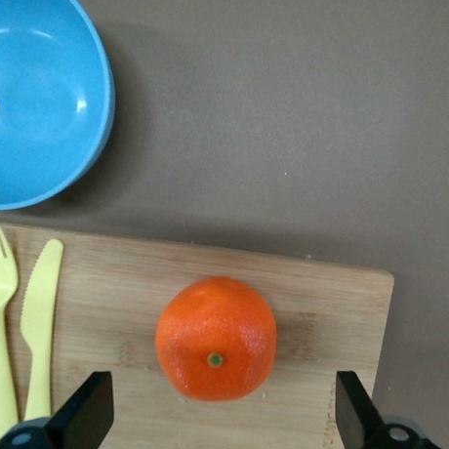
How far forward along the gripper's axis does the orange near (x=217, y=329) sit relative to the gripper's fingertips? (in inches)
~1.8 in.

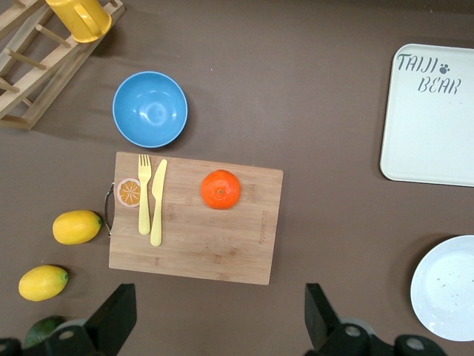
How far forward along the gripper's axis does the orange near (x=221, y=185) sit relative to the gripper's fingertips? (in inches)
~13.8 in.

